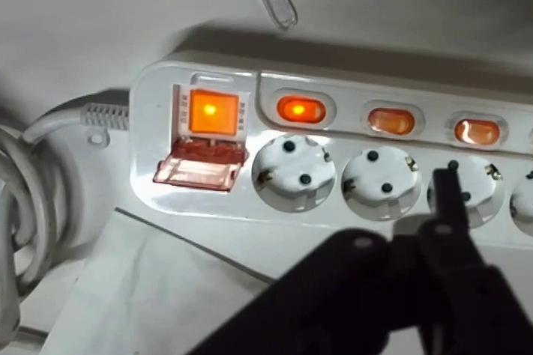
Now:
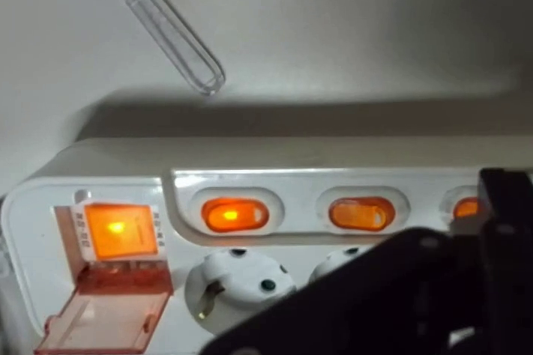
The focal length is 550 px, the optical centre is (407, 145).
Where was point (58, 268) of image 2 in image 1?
[162, 134]
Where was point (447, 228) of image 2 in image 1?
[448, 142]
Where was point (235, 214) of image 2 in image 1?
[302, 109]
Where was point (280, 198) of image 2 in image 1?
[335, 102]
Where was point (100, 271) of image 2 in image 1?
[188, 144]
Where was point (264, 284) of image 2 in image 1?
[301, 179]
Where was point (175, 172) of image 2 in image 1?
[262, 74]
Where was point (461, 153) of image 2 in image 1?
[462, 92]
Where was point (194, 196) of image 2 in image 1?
[274, 92]
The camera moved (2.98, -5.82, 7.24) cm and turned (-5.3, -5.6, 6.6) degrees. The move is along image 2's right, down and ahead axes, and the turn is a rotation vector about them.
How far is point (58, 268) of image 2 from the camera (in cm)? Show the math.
In image 1: (162, 134)
Lens distortion: small
With the camera's turn undone = (162, 134) rotated by (5.3, 5.6, -6.6) degrees = (221, 109)
Disparity in x = 221 - 58 = 163 px
Pixels from centre = 221 - 407 = -186 px
Depth = (focal length · move right - pixels from centre · move ahead) / disparity = (550 · 2.98 - (-186) · 7.24) / 163 = (1639 - (-1346.64)) / 163 = 2985.64 / 163 = 18.3 cm
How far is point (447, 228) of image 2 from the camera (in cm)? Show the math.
In image 1: (448, 142)
Lens distortion: small
With the camera's turn undone = (448, 142) rotated by (5.3, 5.6, -6.6) degrees = (499, 83)
Disparity in y = 83 - 228 = -145 px
Pixels from centre = 83 - 145 = -62 px
Depth = (focal length · move down - pixels from centre · move ahead) / disparity = (550 · (-5.82) - (-62) · 7.24) / (-145) = (-3201 - (-448.88)) / (-145) = -2752.12 / (-145) = 19.0 cm
